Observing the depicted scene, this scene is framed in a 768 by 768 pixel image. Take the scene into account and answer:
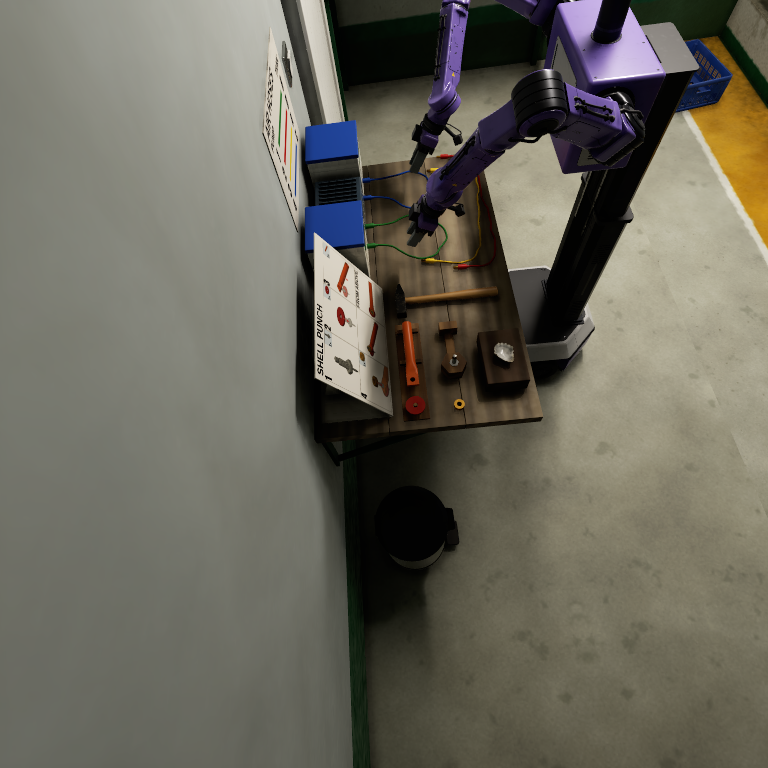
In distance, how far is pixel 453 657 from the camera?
1.710 m

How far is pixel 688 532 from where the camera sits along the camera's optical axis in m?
1.823

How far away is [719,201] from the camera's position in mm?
2527

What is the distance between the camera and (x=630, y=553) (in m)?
1.809

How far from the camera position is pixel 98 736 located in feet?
1.155

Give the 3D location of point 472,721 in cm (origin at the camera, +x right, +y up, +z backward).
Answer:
(30.7, -117.1, -162.1)

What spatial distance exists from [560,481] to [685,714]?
849 mm

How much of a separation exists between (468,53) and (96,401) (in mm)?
3626

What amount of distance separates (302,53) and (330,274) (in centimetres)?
91.8

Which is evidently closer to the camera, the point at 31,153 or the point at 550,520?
the point at 31,153

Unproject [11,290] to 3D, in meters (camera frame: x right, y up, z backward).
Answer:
(-0.251, 0.063, -0.315)

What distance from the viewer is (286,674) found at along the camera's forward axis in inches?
31.76

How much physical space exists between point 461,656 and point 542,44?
3.633 m

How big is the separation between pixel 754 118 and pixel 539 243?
1.617 metres

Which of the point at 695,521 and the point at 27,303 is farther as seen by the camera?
the point at 695,521

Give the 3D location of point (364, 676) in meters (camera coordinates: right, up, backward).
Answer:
(-0.069, -1.041, -1.664)

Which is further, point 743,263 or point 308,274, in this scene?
point 743,263

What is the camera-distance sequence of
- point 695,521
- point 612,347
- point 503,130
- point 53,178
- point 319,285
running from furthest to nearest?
point 612,347 → point 695,521 → point 319,285 → point 503,130 → point 53,178

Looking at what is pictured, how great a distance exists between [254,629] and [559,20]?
1.488m

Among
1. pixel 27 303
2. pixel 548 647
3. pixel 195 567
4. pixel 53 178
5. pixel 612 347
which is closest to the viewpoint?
pixel 27 303

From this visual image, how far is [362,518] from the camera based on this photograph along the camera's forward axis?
195.9 centimetres

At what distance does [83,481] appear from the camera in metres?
0.364

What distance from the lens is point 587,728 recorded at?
158.5 cm
